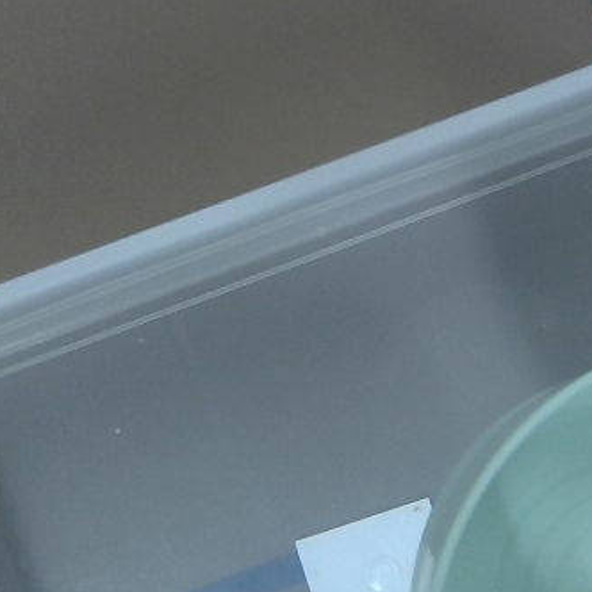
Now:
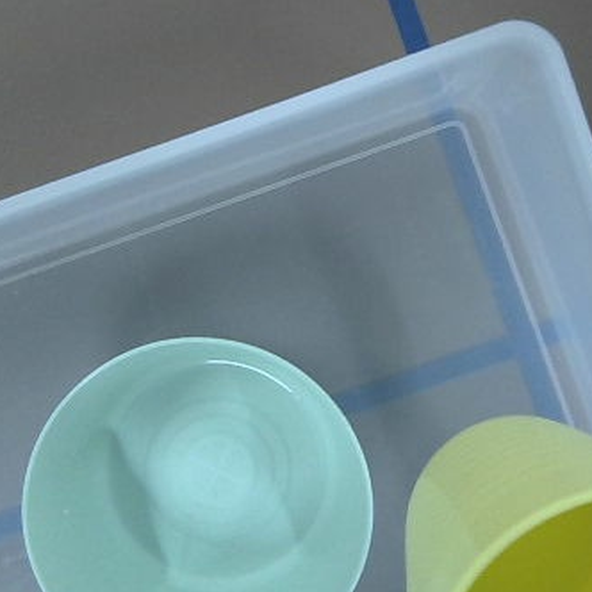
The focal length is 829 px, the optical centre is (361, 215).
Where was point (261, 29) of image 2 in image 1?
[432, 15]
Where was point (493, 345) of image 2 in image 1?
out of view
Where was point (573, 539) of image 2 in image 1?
out of view
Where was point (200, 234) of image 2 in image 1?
[364, 264]
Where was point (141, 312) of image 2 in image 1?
[294, 362]
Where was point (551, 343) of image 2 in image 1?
out of view
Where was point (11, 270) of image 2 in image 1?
[133, 312]
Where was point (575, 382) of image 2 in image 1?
out of view
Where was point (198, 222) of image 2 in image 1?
[362, 248]
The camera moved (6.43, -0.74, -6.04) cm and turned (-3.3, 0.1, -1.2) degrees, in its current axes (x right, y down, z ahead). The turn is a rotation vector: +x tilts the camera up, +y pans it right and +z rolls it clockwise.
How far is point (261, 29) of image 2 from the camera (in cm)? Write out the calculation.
In image 1: (432, 15)
Lens distortion: small
Without the rotation = (432, 15) rotated by (3.3, -0.1, 1.2) degrees = (436, -35)
Shift in x = 436 - 261 = 175 px
Pixels from centre = 436 - 361 = 75 px
Depth = (focal length * move right - pixels from centre * move ahead) / shift = (829 * 6.43 - 75 * (-6.04)) / 175 = (5330.47 - (-453)) / 175 = 5783.47 / 175 = 33.0 cm
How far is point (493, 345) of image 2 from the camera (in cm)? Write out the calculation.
In image 1: out of view, so can't triangulate
Depth ≈ 33.2 cm
